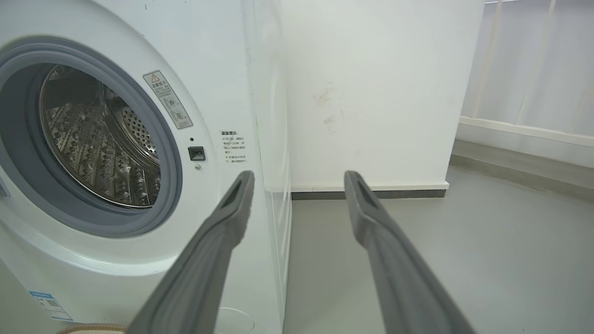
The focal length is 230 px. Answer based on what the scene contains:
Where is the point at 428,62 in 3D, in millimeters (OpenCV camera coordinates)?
(478, -370, 816)

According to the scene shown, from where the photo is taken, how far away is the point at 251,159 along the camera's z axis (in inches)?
12.92

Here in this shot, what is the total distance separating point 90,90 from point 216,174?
0.563 m

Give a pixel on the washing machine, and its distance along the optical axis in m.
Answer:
[223,92], 0.289 m

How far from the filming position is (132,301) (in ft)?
1.603

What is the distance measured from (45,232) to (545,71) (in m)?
1.999

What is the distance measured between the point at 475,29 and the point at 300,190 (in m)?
0.884

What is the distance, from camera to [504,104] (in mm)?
1262

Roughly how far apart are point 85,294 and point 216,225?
66.3cm

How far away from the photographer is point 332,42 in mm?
805

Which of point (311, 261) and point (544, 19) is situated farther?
point (544, 19)

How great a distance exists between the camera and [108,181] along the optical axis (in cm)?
64.4

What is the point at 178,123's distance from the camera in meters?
0.330

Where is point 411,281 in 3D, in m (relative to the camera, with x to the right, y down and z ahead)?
(0.033, 0.033, 0.064)

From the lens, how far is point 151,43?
0.269 meters

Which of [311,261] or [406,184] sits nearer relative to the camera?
[311,261]

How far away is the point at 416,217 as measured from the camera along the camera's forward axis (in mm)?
926

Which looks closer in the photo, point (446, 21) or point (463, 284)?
point (463, 284)
